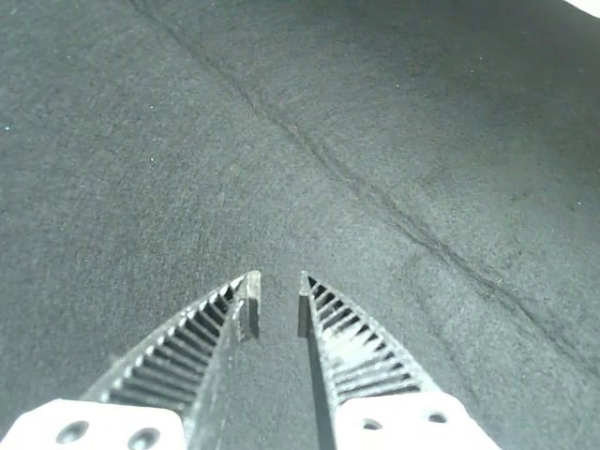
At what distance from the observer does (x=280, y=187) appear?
0.21m

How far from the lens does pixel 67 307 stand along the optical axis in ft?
0.56

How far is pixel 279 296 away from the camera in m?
0.19

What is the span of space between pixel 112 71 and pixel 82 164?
0.214 feet

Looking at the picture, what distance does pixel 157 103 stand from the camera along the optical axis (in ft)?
0.76

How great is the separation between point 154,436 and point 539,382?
0.17m

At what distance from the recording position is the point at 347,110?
0.25 metres

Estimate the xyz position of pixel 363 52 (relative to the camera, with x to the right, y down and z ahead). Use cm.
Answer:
(4.7, -10.8, 27.9)

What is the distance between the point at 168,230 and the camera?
194 mm

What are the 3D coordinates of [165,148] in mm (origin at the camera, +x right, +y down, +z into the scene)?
(-64, -36, 217)

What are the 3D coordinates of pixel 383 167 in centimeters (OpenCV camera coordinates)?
(5.0, -2.8, 23.2)

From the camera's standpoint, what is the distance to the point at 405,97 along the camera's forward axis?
26.3 centimetres

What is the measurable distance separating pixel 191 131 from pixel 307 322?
0.15 m

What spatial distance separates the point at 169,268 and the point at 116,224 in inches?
1.28

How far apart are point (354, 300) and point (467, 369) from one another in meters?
0.06

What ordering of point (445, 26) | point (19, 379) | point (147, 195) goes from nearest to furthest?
point (19, 379) < point (147, 195) < point (445, 26)

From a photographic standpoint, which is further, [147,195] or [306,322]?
[147,195]

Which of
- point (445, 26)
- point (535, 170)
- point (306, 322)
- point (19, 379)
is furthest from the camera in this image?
point (445, 26)

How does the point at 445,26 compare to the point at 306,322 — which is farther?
the point at 445,26

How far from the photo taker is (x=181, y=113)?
230mm

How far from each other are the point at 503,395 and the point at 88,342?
16.9 cm

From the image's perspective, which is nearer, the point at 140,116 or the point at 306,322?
the point at 306,322

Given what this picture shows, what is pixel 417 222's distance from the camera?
0.22 meters
